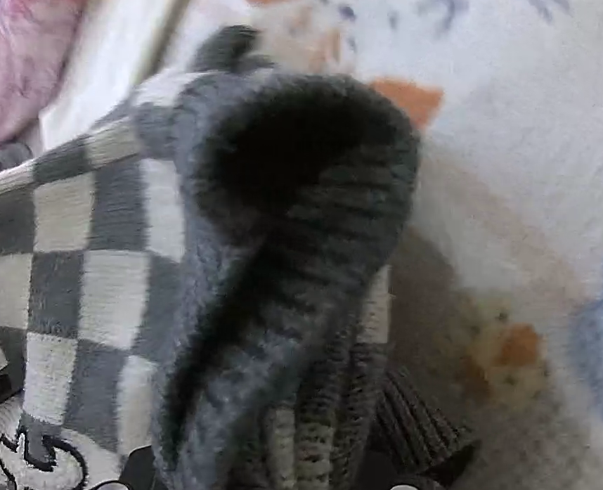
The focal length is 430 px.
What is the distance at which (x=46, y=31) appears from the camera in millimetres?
551

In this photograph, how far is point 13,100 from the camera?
0.610 meters

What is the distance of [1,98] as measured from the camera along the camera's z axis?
0.599m

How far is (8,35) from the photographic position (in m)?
0.516
